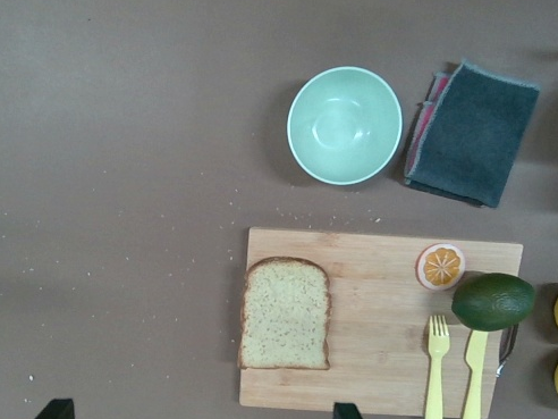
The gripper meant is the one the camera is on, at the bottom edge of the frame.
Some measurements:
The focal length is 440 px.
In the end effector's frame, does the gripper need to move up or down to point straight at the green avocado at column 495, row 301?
down

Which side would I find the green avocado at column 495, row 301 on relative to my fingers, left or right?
right

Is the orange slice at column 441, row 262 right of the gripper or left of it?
right

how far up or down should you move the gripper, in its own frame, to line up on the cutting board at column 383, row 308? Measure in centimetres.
down 5.2cm

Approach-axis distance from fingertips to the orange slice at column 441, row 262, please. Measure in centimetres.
roughly 36.0cm

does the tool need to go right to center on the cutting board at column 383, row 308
yes

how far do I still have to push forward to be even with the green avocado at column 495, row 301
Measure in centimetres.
roughly 30.7cm

